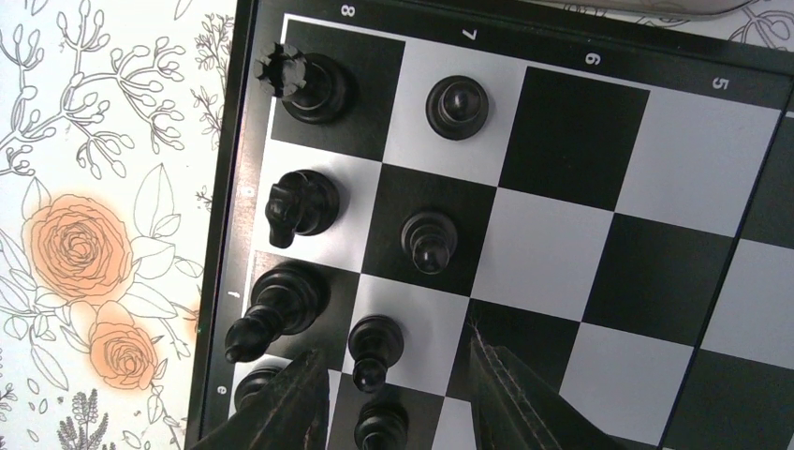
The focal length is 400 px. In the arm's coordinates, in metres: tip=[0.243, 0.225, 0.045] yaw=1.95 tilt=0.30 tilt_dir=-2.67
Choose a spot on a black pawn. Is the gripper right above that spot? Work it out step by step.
Black pawn: pixel (375, 344)
Going straight down, the gripper lands at: (410, 335)
Offset right in the picture: about -0.009 m
Offset up in the picture: about 0.001 m
Picture right, in the arm's axes = (cos(yaw), sin(yaw)) = (cos(1.95), sin(1.95)) = (-0.370, 0.929)
Picture up, in the arm's axes = (-sin(yaw), cos(yaw)) = (-0.929, -0.370)
Move = offset right * picture right + offset up * picture up = -0.009 * (-0.370, 0.929) + 0.001 * (-0.929, -0.370) = (0.002, -0.009) m
Target = tip + move = (0.243, 0.225) + (0.002, -0.009) = (0.245, 0.216) m
Length of the move = sqrt(0.002^2 + (-0.009)^2) = 0.009 m
Lined up (within 0.02 m)? 0.009 < 0.02, so yes
